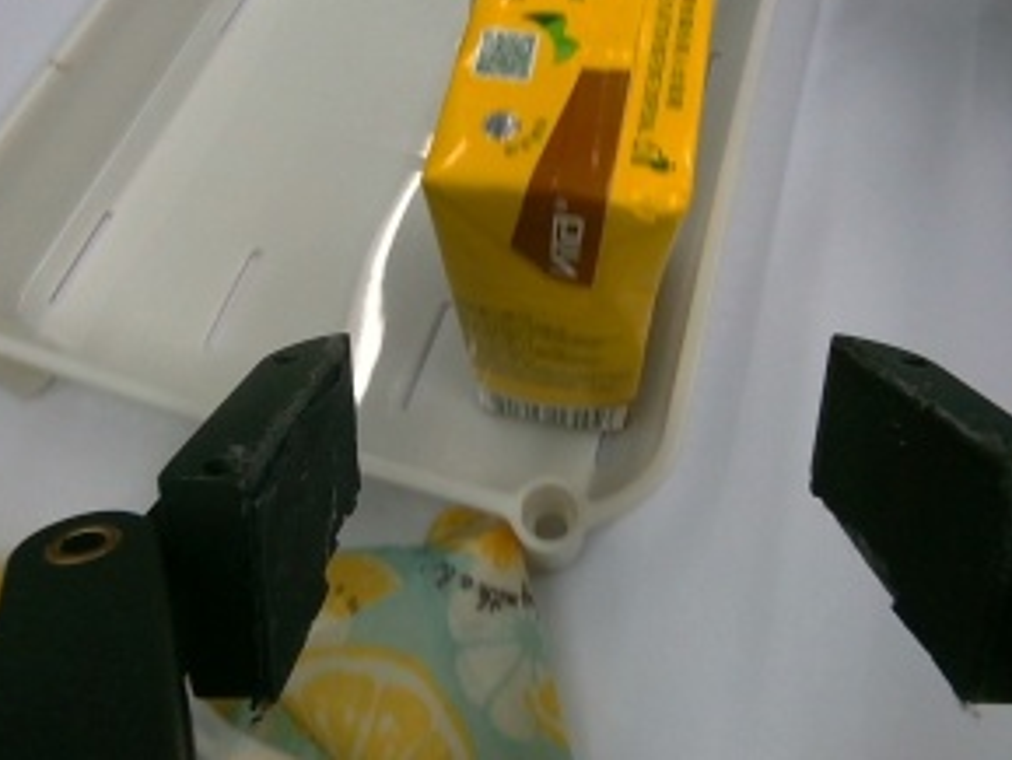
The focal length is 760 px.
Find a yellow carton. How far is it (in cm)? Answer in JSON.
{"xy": [565, 138], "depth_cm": 11.4}
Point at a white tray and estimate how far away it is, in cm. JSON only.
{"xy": [180, 225], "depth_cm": 24.2}
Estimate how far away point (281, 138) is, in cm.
25.5
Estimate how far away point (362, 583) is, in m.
0.164
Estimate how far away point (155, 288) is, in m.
0.232
